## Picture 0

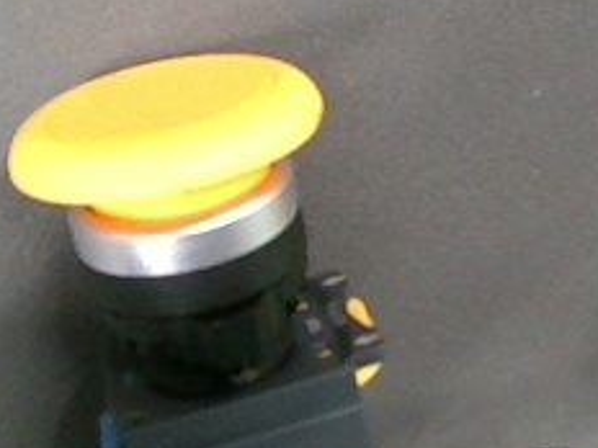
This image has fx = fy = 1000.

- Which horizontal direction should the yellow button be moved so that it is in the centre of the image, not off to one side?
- Right
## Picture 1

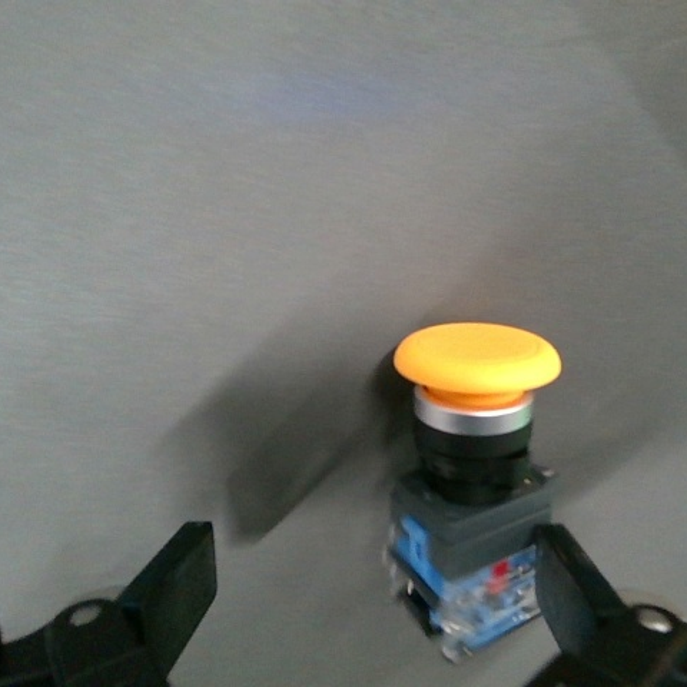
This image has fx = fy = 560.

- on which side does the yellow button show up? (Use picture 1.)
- Right
